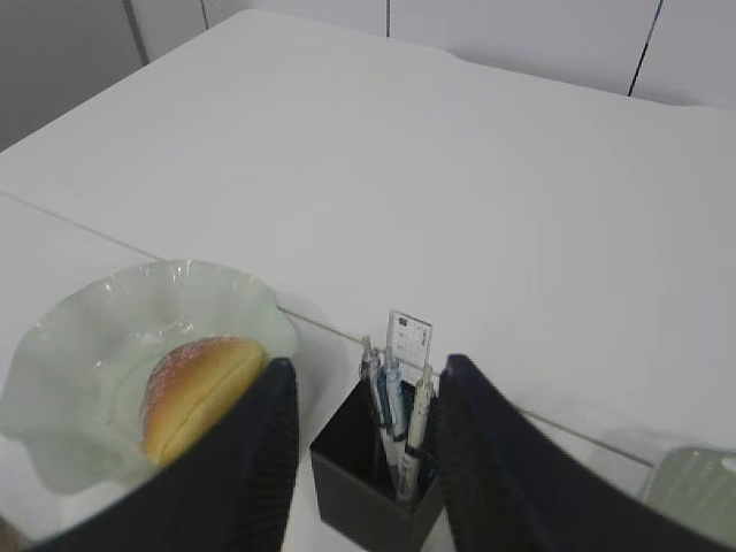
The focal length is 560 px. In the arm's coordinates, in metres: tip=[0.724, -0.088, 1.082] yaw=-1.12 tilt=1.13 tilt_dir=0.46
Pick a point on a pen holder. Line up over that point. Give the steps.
Pen holder: pixel (374, 489)
Going straight down, the gripper lands: below the image
Error right in the image: about 0.006 m
Error up in the image: about 0.049 m
Image right, in the arm's axes = (cos(yaw), sin(yaw)) = (cos(-1.12), sin(-1.12)) = (0.436, -0.900)
Image up, in the arm's axes = (-sin(yaw), cos(yaw)) = (0.900, 0.436)
Move = error right * image right + error up * image up = 0.006 * (0.436, -0.900) + 0.049 * (0.900, 0.436) = (0.047, 0.016) m
New position = tip + move = (0.724, -0.088) + (0.047, 0.016) = (0.771, -0.072) m
Length of the move = sqrt(0.047^2 + 0.016^2) = 0.050 m
Lined up before the move (within 0.02 m)? 0.050 >= 0.02, so no
